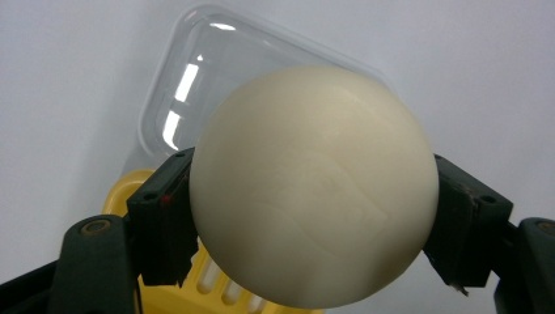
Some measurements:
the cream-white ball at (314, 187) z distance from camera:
6.7 cm
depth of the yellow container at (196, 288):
17.4 cm
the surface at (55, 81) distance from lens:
18.4 cm
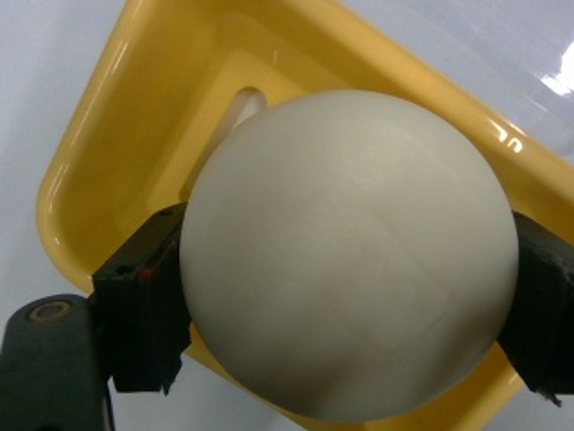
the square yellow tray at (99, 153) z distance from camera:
10.5 cm
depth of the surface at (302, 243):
6.8 cm
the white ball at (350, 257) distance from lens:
6.7 cm
